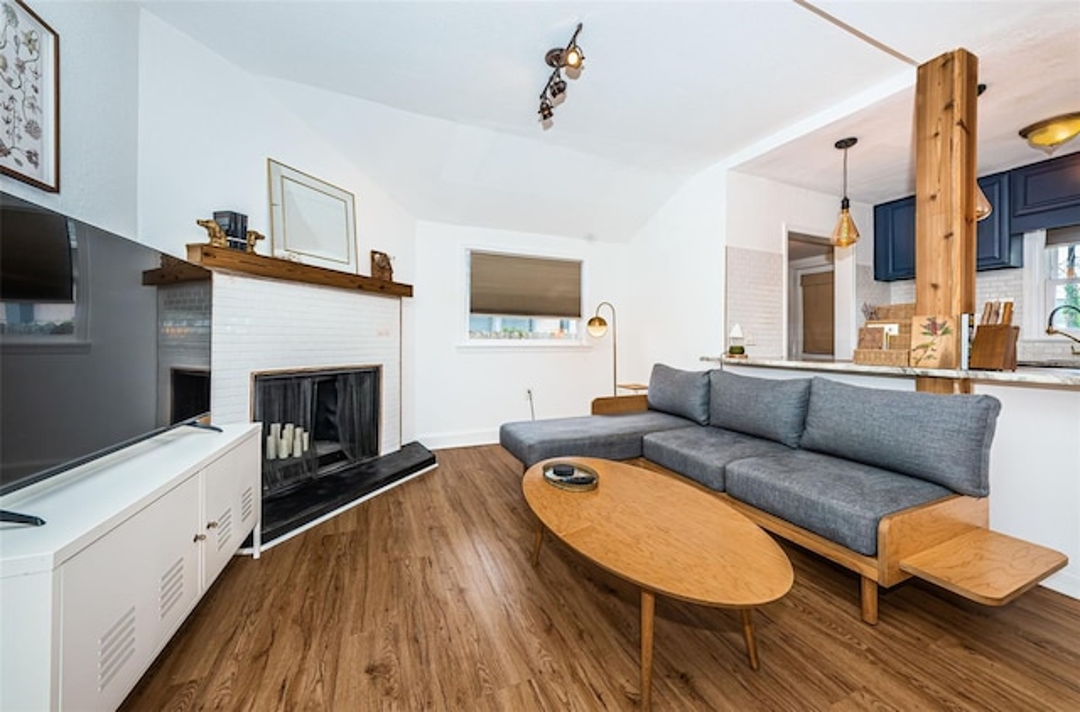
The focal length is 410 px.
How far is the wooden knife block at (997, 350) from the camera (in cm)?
199.6
